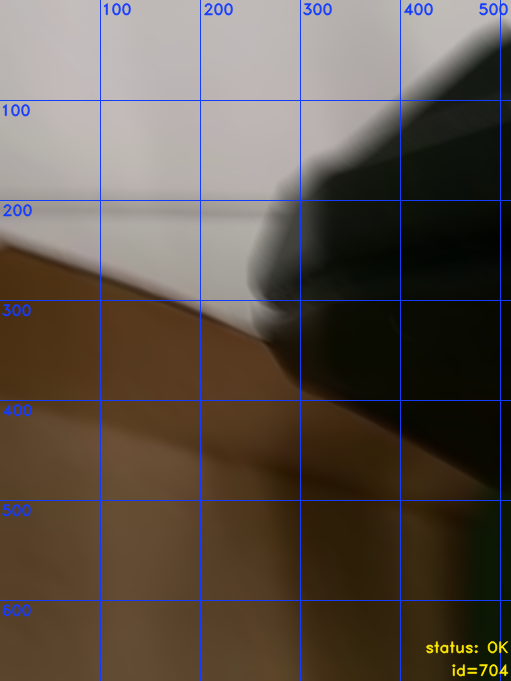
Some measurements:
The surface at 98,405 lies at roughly 12.9 centimeters from the camera.
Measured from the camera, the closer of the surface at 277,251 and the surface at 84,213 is the surface at 277,251.
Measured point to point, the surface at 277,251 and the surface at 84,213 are 8.8 centimeters apart.
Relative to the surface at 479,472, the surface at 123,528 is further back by 5.7 centimeters.
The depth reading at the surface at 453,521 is 14.1 centimeters.
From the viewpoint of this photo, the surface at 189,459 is 13.4 centimeters away.
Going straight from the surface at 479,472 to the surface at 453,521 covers 7.5 centimeters.
